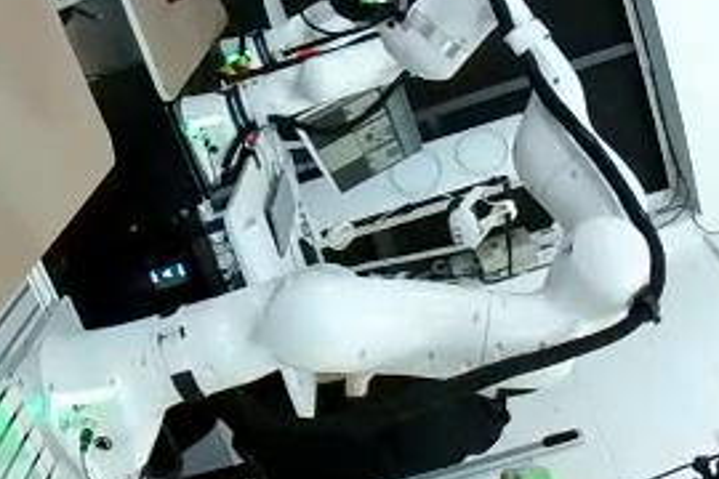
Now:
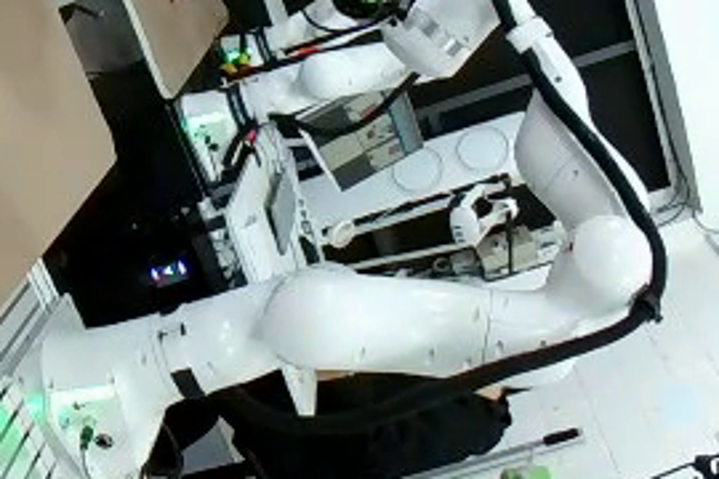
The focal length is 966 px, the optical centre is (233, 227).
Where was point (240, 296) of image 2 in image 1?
[240, 298]
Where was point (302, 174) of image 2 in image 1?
[301, 176]
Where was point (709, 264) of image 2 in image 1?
[708, 266]
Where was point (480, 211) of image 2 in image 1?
[479, 213]
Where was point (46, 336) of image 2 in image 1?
[45, 338]
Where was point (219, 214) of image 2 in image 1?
[218, 216]
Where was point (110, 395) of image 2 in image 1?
[110, 396]
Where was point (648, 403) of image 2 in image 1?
[647, 404]
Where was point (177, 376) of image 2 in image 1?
[176, 378]
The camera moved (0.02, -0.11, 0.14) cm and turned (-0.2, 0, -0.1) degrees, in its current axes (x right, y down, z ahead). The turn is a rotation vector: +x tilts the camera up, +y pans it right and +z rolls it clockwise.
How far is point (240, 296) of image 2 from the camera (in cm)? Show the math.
Same point in image 1: (240, 298)
Lens distortion: small
Corrected for the turn = (240, 298) rotated by (0.2, 0, 0.1) degrees = (240, 295)
Parallax in y = 295 - 296 = -1 px, too small to triangulate
Depth ≈ 113.3 cm
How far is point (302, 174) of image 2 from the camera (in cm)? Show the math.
Same point in image 1: (301, 176)
Lens distortion: small
Corrected for the turn = (301, 176) rotated by (0.2, 0, 0.1) degrees = (301, 173)
Parallax in x = 301 - 302 = -1 px, too small to triangulate
Depth ≈ 346.5 cm
